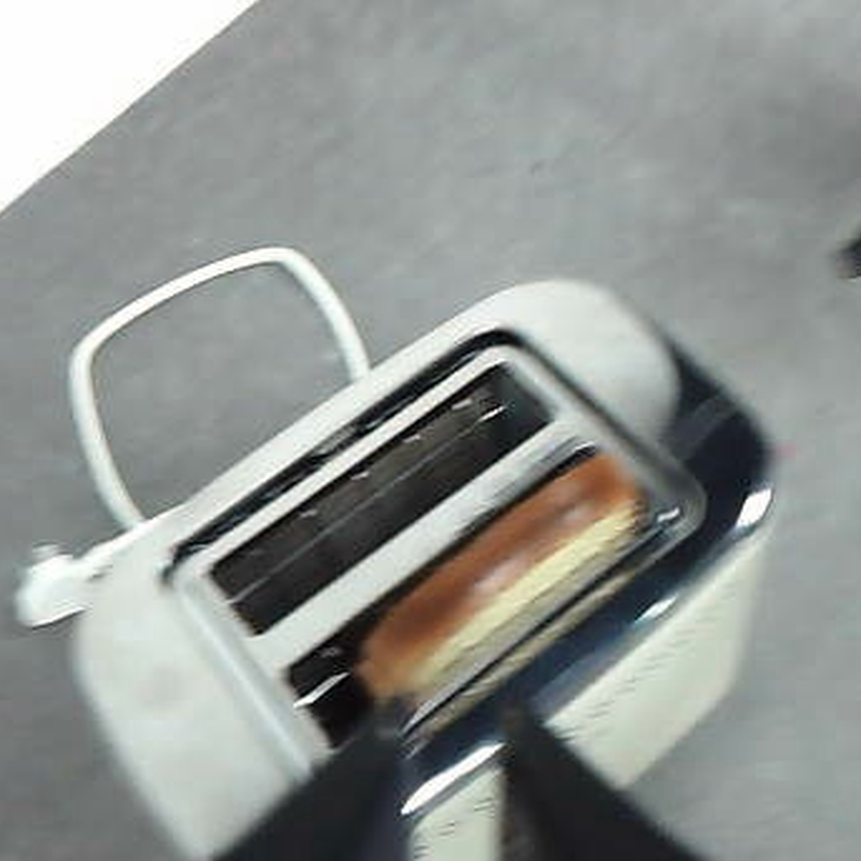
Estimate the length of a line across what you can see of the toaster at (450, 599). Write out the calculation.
Actual span ≈ 24.8 cm
Opposite edges: (168, 834), (712, 381)
Span in pixels = √((712 - 168)² + (834 - 381)²) = 708 px
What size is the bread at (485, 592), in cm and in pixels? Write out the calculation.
Actual span ≈ 11.4 cm
Opposite edges: (367, 686), (631, 478)
Span in pixels = √((631 - 367)² + (686 - 478)²) = 336 px
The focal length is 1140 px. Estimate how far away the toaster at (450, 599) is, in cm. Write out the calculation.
Depth = focal length · actual span / span in pixels = 1140 · 24.8 / 708 = 39.9 cm
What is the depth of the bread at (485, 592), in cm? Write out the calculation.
Depth = focal length · actual span / span in pixels = 1140 · 11.4 / 336 = 38.7 cm
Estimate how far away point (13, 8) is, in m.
0.720
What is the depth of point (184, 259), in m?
0.749
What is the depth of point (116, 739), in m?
0.380
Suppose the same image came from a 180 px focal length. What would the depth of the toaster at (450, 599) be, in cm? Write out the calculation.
Depth = focal length · actual span / span in pixels = 180 · 24.8 / 708 = 6.3 cm
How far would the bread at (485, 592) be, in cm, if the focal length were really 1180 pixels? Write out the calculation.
Depth = focal length · actual span / span in pixels = 1180 · 11.4 / 336 = 40.0 cm
